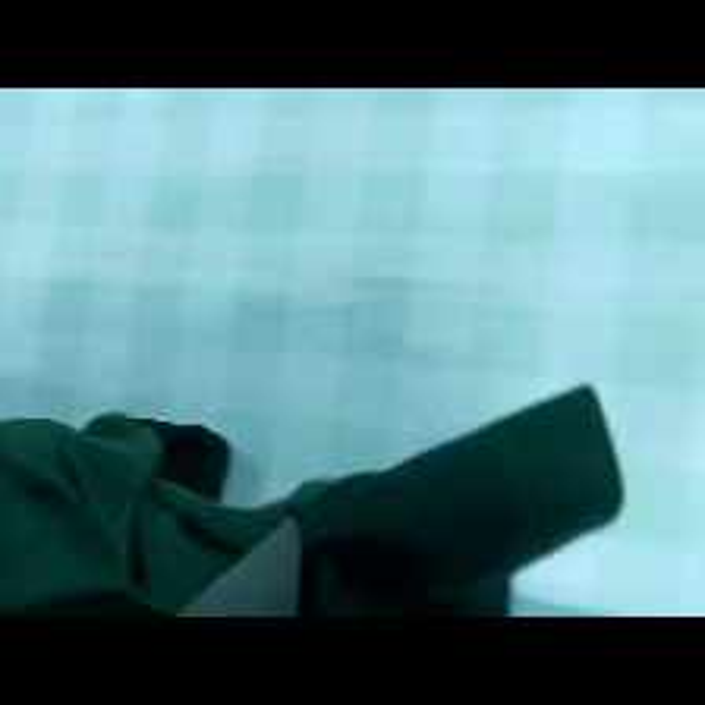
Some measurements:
point <369, 187> depth (mm) ... 463
point <221, 284> distance from lens (mm) ... 496
point <86, 316> depth value (mm) ... 536
point <501, 319> distance from point <294, 174> (mm) ... 172
point <571, 247> camera depth (mm) ... 414
point <571, 247> to point <369, 187> straight line (mm) ... 131
point <294, 174> distance from viewpoint (mm) ... 484
